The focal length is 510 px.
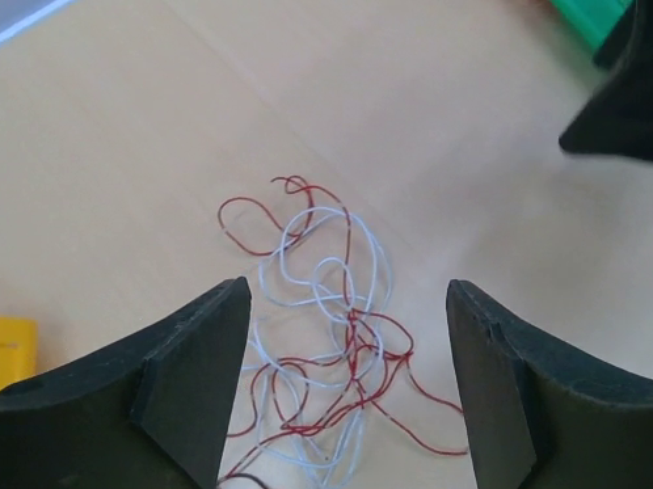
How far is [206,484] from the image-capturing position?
117mm

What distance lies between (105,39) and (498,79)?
0.30 m

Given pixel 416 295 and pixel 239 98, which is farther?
pixel 239 98

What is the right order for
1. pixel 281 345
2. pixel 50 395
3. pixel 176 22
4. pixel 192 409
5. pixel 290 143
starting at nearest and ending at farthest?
pixel 50 395 < pixel 192 409 < pixel 281 345 < pixel 290 143 < pixel 176 22

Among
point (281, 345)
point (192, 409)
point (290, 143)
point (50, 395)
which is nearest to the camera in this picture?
point (50, 395)

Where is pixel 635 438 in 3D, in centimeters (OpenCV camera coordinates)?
(2.9, 1.8, 4.7)

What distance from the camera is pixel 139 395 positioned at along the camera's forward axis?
84 mm

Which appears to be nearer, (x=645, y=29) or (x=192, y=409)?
(x=192, y=409)

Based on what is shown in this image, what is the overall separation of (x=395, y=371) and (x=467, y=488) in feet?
0.24

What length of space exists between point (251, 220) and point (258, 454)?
142 mm

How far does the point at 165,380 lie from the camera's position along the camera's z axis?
0.307ft

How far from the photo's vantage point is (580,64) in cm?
36.4

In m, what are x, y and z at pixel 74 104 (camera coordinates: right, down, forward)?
(-0.183, -0.102, 0.383)

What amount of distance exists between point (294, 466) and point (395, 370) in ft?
0.25

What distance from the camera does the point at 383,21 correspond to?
0.39 m

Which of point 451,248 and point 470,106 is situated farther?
point 470,106

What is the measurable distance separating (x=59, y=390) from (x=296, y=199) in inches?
10.73

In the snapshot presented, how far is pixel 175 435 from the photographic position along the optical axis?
3.87 inches

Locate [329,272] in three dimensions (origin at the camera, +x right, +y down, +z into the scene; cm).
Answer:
(0.3, 1.7, 32.5)

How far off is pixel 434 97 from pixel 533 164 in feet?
0.28

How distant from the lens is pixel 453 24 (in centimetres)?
38.5

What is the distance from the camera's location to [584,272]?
1.022 feet

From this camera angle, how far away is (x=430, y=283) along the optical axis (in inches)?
12.48
